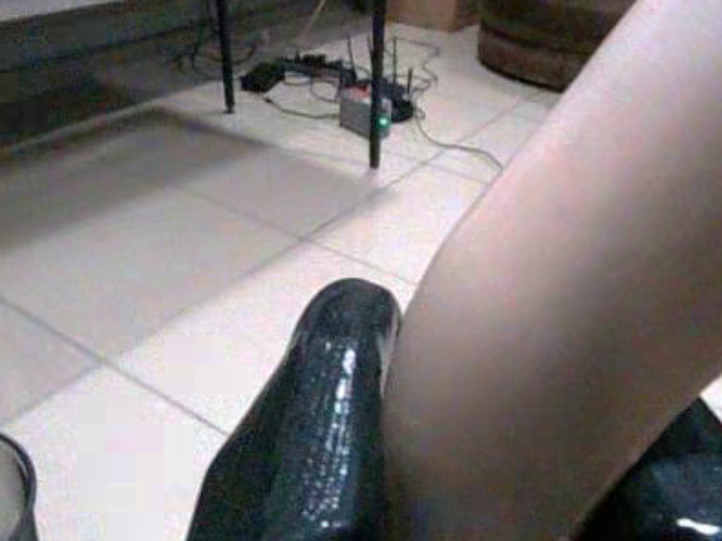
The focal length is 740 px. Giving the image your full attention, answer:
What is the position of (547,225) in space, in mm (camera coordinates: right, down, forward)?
(14, -3, 55)

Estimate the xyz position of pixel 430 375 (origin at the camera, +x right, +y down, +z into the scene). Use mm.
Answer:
(6, 8, 60)

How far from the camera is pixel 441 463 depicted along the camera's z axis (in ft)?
0.204

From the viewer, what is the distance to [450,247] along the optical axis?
64 mm

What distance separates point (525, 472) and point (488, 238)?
0.019m

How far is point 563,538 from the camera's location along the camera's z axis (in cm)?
6.3

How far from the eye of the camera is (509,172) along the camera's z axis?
61 millimetres

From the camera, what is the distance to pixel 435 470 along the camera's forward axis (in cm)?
6.3

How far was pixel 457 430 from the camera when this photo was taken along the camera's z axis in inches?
2.36

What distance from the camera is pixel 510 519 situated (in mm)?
62

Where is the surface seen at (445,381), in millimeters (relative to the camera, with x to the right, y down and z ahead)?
(7, 9, 59)

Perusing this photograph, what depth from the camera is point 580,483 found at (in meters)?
0.060

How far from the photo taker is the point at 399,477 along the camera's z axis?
0.066m
